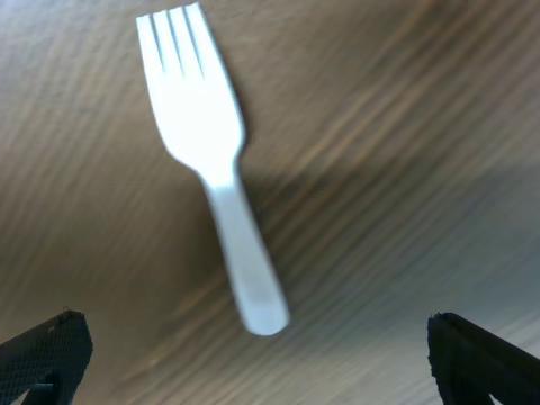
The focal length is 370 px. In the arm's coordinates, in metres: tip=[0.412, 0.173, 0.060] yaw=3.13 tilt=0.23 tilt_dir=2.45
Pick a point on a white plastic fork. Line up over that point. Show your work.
White plastic fork: at (198, 117)
Where the gripper would land: (223, 191)
Error right in the image: about -0.007 m
Error up in the image: about 0.033 m
Image right, in the arm's axes = (cos(yaw), sin(yaw)) = (cos(3.13), sin(3.13)) = (-1.000, 0.012)
Image up, in the arm's axes = (-sin(yaw), cos(yaw)) = (-0.012, -1.000)
Move = error right * image right + error up * image up = -0.007 * (-1.000, 0.012) + 0.033 * (-0.012, -1.000) = (0.007, -0.033) m
New position = tip + move = (0.412, 0.173) + (0.007, -0.033) = (0.419, 0.140) m
Length of the move = sqrt(0.007^2 + (-0.033)^2) = 0.034 m
Already lined up (within 0.02 m)? 0.034 >= 0.02, so no
